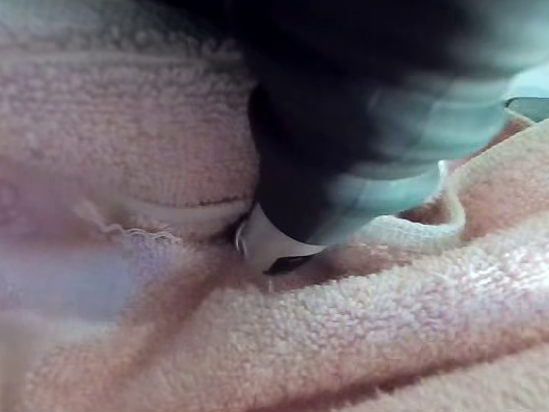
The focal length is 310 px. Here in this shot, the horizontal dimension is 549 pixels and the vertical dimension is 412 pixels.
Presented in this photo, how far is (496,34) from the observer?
1.91 inches

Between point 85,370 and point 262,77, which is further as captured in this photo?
point 85,370

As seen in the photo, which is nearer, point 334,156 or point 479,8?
point 479,8

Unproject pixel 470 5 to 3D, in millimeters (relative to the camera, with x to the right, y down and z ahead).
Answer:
(27, -28, 44)

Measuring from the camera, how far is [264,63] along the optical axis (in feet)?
0.221

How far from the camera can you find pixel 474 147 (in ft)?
0.254

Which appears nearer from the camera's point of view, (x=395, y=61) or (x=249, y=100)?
(x=395, y=61)

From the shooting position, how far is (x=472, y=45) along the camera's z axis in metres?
0.049

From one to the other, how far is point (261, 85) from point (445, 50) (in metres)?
0.039

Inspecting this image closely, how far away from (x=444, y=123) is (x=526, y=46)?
1.8 cm

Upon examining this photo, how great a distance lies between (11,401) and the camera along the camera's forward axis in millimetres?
107

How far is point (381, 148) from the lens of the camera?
0.073 m

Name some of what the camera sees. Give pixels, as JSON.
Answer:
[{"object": "pink cloth", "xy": [131, 171]}]

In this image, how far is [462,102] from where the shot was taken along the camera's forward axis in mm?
62

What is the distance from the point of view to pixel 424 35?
48mm

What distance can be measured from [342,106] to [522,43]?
0.100 ft

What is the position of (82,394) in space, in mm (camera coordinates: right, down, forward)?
(-59, 57, 94)
